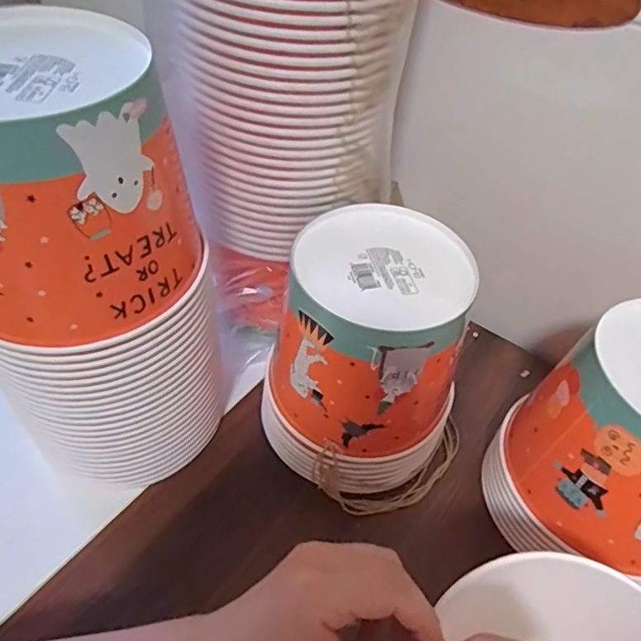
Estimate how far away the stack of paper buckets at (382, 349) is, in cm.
43.0
